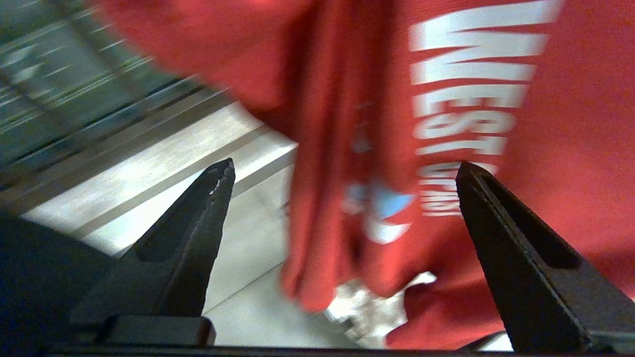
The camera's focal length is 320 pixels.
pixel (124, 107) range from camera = 64 cm
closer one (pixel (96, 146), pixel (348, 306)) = pixel (348, 306)
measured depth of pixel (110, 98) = 61 cm
